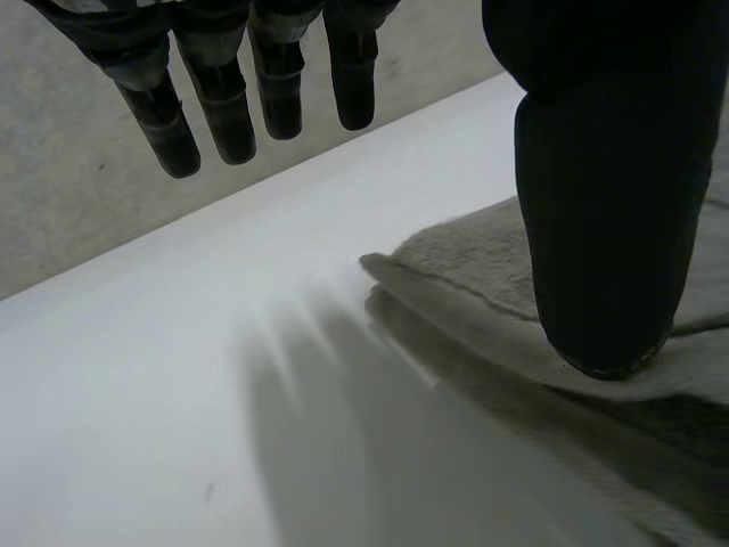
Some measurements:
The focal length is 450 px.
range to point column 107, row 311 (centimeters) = 39
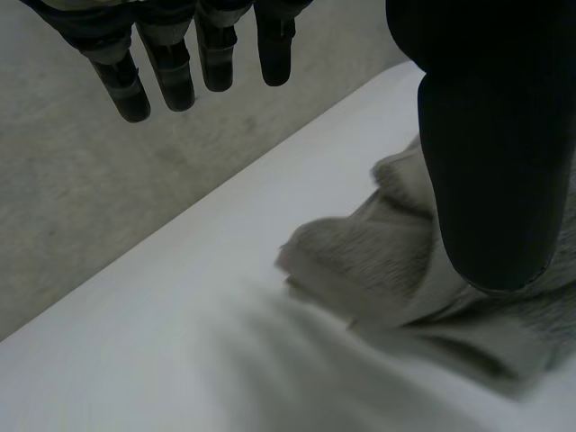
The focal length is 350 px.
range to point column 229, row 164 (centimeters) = 73
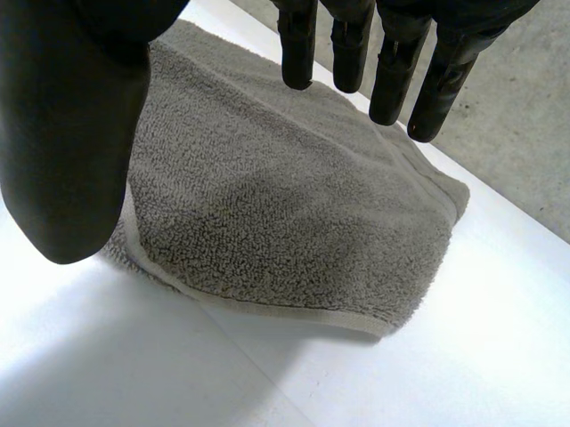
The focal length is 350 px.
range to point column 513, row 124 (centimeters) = 52
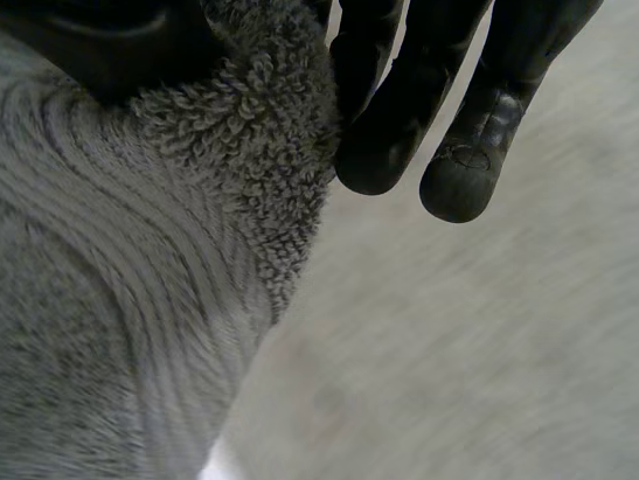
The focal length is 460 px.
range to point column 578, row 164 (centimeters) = 51
